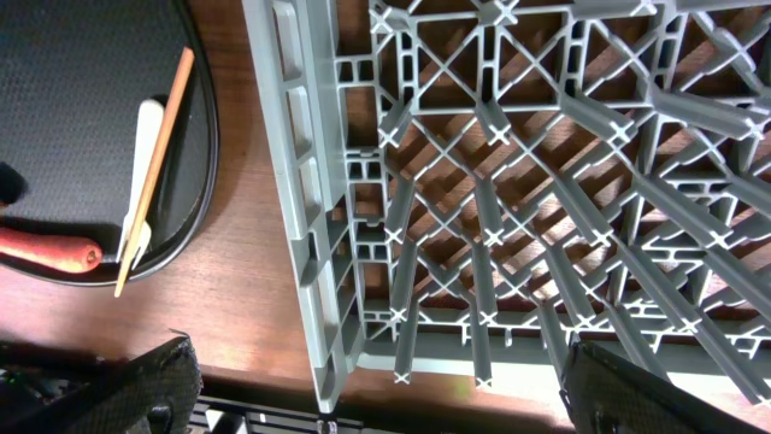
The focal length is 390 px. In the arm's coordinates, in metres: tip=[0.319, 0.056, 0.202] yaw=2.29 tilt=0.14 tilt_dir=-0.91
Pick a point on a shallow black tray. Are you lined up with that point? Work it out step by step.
Shallow black tray: at (89, 50)
Going straight down, the gripper lands at: (425, 148)
Gap right in the image ≈ -0.253 m
Gap up in the image ≈ 0.065 m
Image right, in the arm's axes = (cos(yaw), sin(yaw)) = (cos(2.29), sin(2.29)) = (-0.659, 0.752)
Image up, in the arm's axes = (-sin(yaw), cos(yaw)) = (-0.752, -0.659)
Move = gap right · image right + gap up · image up = -0.253 · (-0.659, 0.752) + 0.065 · (-0.752, -0.659) = (0.118, -0.233) m
Goal = tip + move = (0.319, 0.056) + (0.118, -0.233) = (0.437, -0.177) m
Distance to move = √(0.118² + (-0.233)²) = 0.261 m
Lined up (within 0.02 m)? 0.261 ≥ 0.02, so no
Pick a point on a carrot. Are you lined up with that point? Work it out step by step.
Carrot: at (68, 253)
Going straight down, the gripper lands at: (425, 148)
Gap right in the image ≈ -0.308 m
Gap up in the image ≈ -0.101 m
Image right, in the arm's axes = (cos(yaw), sin(yaw)) = (cos(2.29), sin(2.29)) = (-0.659, 0.752)
Image up, in the arm's axes = (-sin(yaw), cos(yaw)) = (-0.752, -0.659)
Move = gap right · image right + gap up · image up = -0.308 · (-0.659, 0.752) + (-0.101) · (-0.752, -0.659) = (0.279, -0.165) m
Goal = tip + move = (0.319, 0.056) + (0.279, -0.165) = (0.598, -0.109) m
Distance to move = √(0.279² + (-0.165)²) = 0.324 m
Lined up (within 0.02 m)? 0.324 ≥ 0.02, so no
